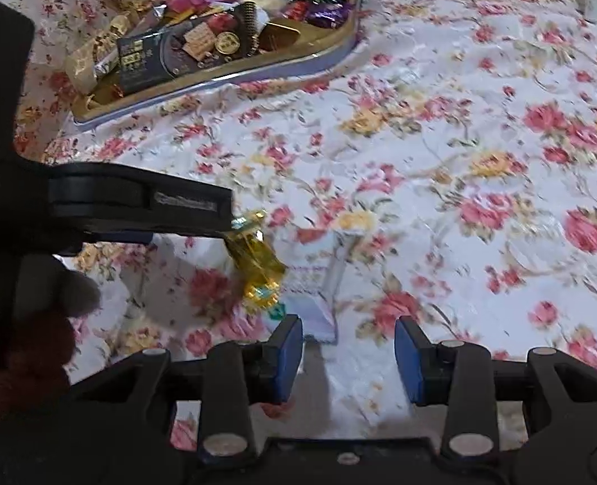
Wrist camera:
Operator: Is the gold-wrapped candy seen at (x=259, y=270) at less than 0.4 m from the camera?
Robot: yes
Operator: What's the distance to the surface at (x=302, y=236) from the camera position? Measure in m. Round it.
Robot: 0.22 m
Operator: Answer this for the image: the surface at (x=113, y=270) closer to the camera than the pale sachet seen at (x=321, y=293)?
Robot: no
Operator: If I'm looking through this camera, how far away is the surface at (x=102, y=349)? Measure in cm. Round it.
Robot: 24 cm
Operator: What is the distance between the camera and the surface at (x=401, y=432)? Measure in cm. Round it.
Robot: 16 cm
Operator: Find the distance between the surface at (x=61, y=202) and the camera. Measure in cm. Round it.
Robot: 13 cm
